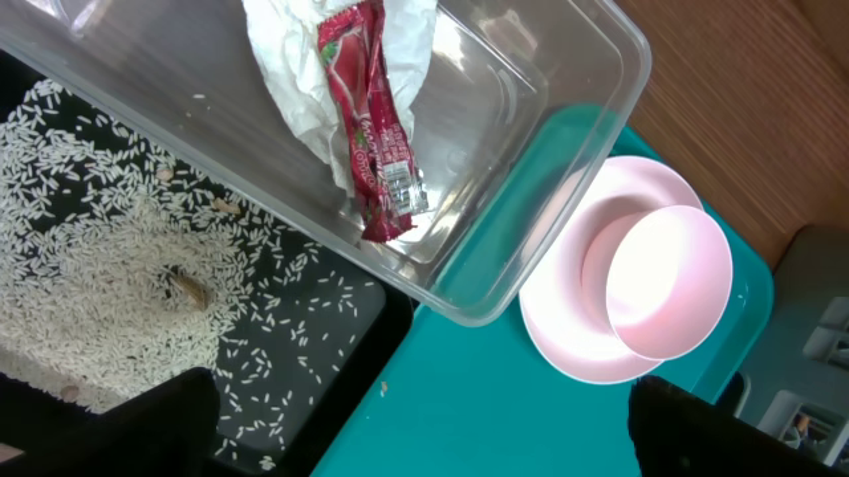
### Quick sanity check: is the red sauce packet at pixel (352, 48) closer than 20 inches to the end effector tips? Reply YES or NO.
YES

